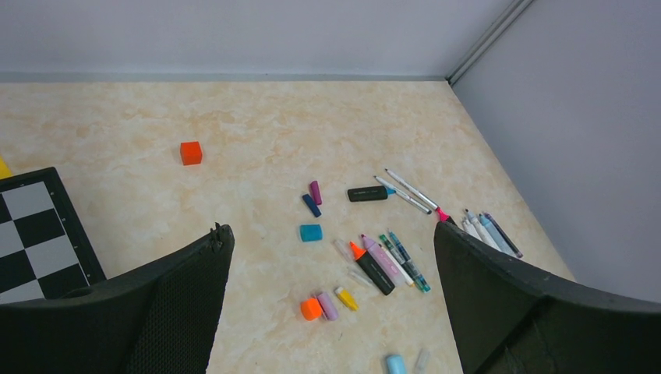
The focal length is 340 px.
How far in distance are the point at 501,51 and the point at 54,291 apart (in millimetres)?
998

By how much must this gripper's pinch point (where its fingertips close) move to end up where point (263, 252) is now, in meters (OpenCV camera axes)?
(-0.104, 0.075, 0.337)

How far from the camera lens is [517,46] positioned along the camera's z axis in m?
0.830

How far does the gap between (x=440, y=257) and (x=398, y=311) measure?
0.427 meters

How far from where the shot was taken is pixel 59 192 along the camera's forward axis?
14.98 inches

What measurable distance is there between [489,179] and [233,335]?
653 millimetres

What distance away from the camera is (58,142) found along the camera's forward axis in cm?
44.2

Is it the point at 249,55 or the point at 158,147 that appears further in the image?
the point at 249,55

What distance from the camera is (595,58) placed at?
707mm

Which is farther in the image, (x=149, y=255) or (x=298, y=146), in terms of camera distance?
(x=298, y=146)

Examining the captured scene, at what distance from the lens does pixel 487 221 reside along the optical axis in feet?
2.297

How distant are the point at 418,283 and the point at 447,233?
1.529 feet

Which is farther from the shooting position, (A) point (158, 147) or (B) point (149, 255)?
(A) point (158, 147)

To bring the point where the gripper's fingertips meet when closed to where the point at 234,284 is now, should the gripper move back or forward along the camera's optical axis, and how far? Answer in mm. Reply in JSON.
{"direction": "forward", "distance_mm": 298}

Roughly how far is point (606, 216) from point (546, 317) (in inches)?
34.33

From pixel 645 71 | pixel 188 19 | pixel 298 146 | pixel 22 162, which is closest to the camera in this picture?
pixel 22 162

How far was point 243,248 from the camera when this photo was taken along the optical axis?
18.71 inches

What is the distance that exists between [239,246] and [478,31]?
0.785 m

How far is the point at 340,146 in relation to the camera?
649 millimetres

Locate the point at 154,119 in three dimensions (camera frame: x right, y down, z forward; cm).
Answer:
(-28.0, -10.4, 51.6)

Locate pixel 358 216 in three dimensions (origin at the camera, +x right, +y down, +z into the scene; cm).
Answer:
(4.0, 5.1, 58.6)

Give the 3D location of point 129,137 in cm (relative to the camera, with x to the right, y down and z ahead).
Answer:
(-30.1, -7.2, 48.5)

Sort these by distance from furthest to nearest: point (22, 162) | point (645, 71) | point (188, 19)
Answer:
point (645, 71) > point (188, 19) > point (22, 162)

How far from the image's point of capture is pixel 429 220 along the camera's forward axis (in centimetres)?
65.1

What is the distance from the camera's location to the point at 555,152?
2.634 ft

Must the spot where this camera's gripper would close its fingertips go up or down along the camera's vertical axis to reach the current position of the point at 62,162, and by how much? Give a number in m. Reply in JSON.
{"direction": "up", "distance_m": 0.051}

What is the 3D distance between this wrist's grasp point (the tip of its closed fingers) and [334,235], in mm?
402
